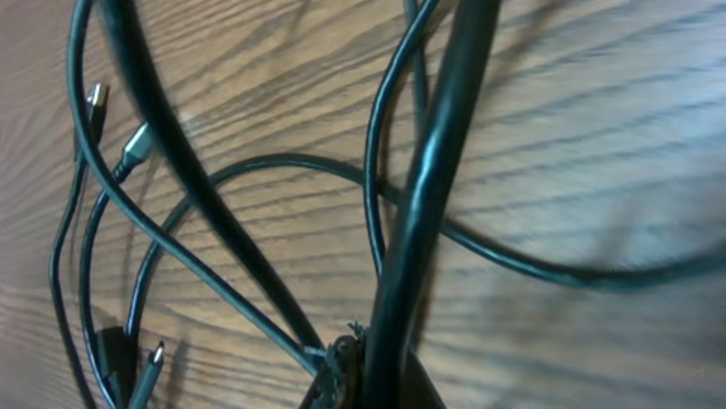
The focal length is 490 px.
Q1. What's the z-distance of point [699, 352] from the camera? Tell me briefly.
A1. 4.4 inches, roughly.

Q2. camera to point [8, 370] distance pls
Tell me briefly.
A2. Approximately 13.8 inches.

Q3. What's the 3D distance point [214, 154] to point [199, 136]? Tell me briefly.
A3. About 0.6 inches apart.

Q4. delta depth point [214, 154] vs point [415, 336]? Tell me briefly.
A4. About 2.5 inches further away.

